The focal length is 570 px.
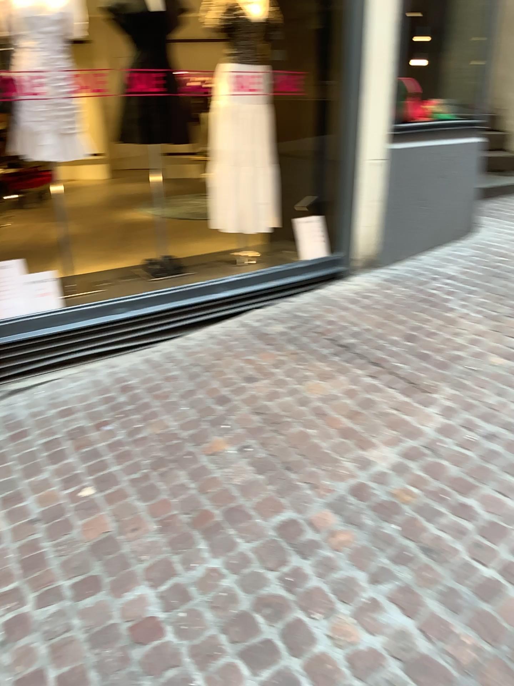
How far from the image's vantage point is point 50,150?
3031 millimetres

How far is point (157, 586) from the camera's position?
1.79 m

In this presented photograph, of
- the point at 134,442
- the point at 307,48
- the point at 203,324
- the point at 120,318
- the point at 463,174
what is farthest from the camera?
the point at 463,174

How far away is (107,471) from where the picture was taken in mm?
2328

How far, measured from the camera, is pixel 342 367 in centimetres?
293

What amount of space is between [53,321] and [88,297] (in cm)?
32

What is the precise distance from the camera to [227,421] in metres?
2.60

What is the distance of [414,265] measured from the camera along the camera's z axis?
418 cm

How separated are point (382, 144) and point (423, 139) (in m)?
0.41

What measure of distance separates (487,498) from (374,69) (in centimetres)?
288

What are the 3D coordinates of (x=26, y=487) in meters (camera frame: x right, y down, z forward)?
(-0.91, 0.61, 2.27)

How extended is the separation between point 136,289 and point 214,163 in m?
0.96

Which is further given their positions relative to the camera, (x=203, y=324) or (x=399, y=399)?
(x=203, y=324)

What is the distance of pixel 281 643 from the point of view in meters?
1.59

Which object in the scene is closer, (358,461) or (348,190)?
(358,461)

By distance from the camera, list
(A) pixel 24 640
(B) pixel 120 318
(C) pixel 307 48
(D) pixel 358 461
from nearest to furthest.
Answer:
(A) pixel 24 640 < (D) pixel 358 461 < (B) pixel 120 318 < (C) pixel 307 48

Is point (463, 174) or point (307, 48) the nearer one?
point (307, 48)

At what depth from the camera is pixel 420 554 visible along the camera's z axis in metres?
1.82

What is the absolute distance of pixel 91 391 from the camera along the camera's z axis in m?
2.93

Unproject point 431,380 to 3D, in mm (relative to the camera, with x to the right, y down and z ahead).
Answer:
(844, 217, 2744)

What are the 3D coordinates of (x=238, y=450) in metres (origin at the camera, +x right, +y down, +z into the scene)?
(-0.07, 0.48, 2.40)

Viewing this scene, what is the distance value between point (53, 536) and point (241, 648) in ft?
2.70

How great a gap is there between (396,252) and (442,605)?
3028 millimetres
